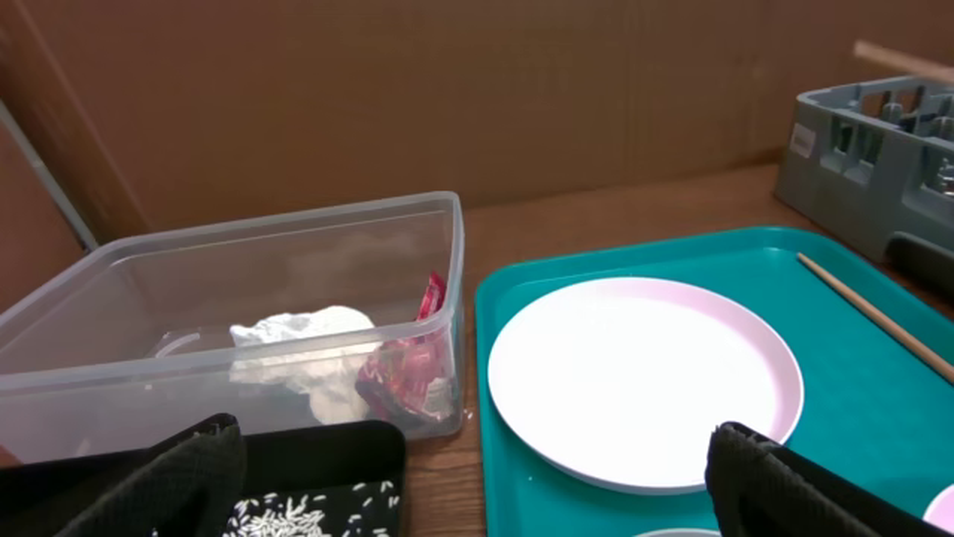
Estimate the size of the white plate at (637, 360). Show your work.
Actual size ≈ 18.0 cm
Opposite edges: (489, 385), (802, 385)
Size in the image = 802 − 489 = 313 px
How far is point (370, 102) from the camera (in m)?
0.56
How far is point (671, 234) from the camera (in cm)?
48.4
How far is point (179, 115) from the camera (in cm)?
58.3
